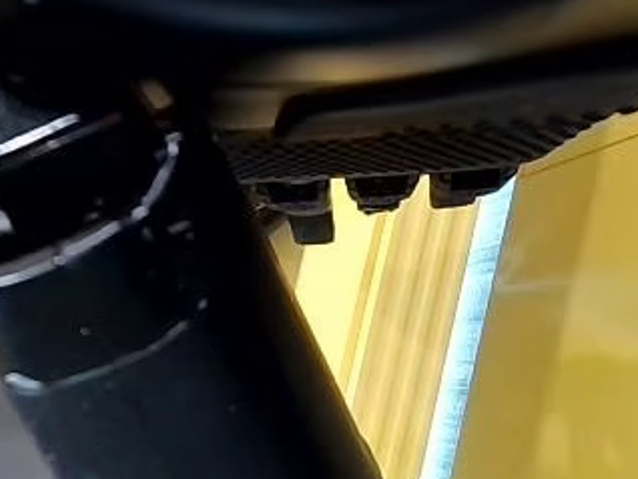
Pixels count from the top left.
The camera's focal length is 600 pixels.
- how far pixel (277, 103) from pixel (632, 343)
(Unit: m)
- 0.628 m
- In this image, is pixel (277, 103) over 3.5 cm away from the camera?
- yep
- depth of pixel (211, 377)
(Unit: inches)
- 2.4 in
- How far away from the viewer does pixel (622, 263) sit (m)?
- 0.647 m
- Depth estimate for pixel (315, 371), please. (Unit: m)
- 0.070 m
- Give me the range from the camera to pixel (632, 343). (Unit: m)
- 0.595 m
